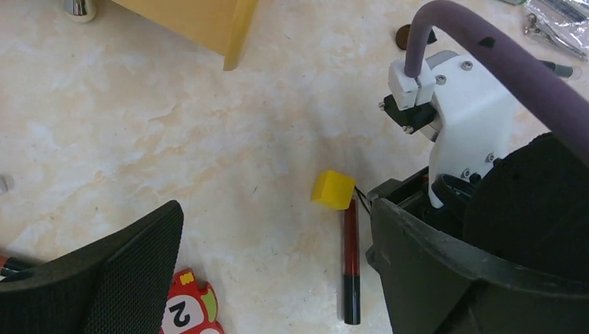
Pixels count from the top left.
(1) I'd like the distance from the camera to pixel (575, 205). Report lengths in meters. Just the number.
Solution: 0.101
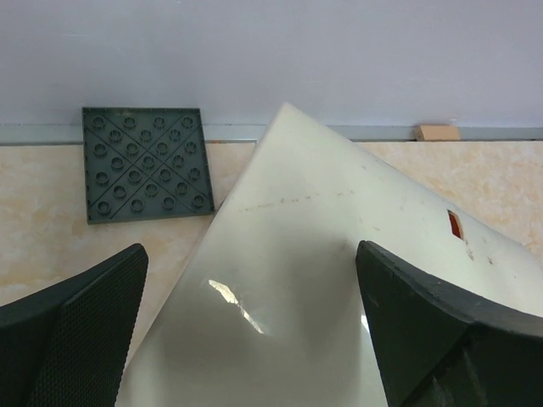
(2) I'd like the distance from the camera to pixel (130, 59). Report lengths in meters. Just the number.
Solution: 0.332
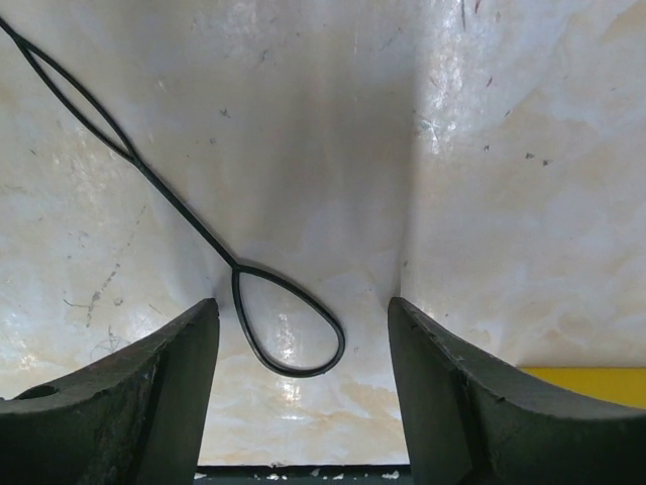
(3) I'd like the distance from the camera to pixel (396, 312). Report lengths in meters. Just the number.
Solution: 0.138
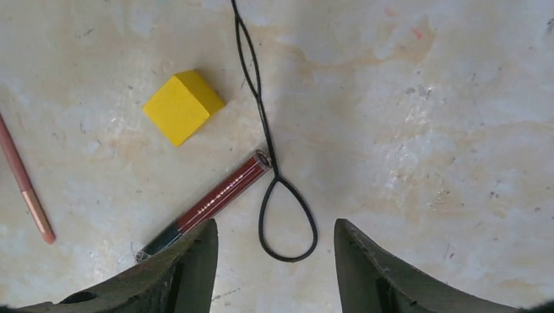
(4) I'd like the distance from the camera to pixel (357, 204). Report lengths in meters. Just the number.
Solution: 0.200
